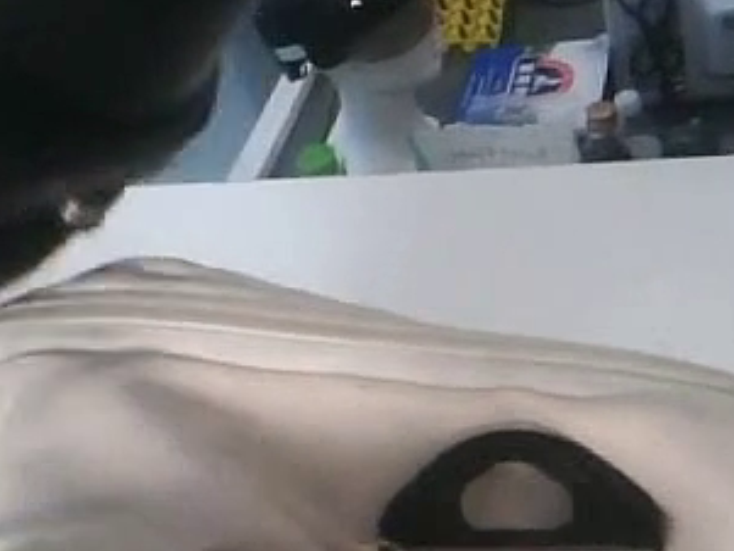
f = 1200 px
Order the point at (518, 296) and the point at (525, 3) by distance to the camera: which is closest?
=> the point at (518, 296)
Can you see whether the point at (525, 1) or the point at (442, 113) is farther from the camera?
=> the point at (525, 1)
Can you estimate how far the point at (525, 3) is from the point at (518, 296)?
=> ~1.77 m
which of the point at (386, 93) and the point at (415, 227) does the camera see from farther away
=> the point at (386, 93)
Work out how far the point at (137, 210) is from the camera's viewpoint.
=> ~0.71 m
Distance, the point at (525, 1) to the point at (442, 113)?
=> ~0.47 m
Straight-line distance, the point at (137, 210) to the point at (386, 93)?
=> ~1.07 m
